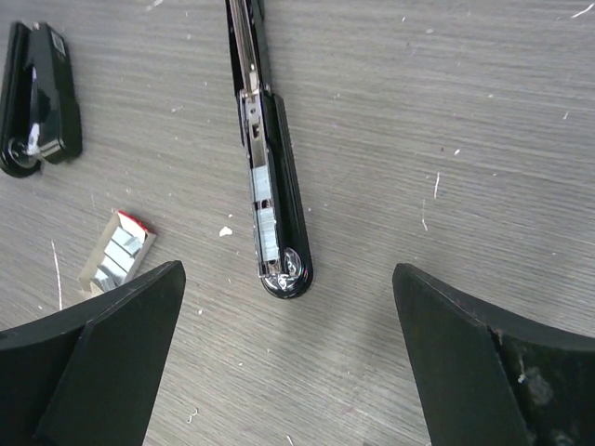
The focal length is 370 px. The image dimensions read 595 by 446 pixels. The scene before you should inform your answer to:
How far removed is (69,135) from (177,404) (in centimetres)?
25.5

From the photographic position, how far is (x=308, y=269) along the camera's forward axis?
246 mm

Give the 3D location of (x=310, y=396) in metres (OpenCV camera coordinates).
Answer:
(0.011, 0.110, 0.237)

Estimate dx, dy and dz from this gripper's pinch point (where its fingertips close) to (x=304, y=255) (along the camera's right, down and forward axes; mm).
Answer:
(10, 1, 96)

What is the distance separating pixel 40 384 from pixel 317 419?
0.660ft

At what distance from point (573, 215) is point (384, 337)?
0.13 m

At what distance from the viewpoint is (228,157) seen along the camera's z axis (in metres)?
0.29

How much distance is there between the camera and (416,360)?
0.412 feet

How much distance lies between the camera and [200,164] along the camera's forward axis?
297mm

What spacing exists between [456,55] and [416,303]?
19.7cm

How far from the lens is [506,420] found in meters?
0.07

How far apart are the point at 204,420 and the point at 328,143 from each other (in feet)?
0.71

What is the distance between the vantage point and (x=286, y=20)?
0.29 m

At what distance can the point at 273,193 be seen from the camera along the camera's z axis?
23.9 cm

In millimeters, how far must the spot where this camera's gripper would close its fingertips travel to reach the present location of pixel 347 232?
107

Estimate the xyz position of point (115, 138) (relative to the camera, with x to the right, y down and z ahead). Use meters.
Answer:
(-0.162, -0.081, 0.333)

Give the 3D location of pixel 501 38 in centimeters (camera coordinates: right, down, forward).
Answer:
(13.6, -12.3, 23.6)

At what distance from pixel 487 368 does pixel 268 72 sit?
25.5 centimetres

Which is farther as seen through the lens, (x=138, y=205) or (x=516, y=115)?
(x=138, y=205)

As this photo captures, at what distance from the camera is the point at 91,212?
0.33m

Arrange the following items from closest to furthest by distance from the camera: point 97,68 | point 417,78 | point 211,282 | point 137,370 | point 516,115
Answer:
point 137,370 < point 516,115 < point 417,78 < point 211,282 < point 97,68

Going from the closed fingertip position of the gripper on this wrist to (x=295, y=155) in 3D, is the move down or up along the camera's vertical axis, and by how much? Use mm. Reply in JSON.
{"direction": "up", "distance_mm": 71}

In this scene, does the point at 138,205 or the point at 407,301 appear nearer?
the point at 407,301

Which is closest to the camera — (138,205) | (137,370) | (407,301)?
(137,370)

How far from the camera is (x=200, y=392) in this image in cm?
26.3

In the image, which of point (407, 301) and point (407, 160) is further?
point (407, 160)

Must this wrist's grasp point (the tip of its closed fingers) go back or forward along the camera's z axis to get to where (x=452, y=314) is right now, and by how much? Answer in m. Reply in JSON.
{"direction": "back", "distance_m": 0.053}
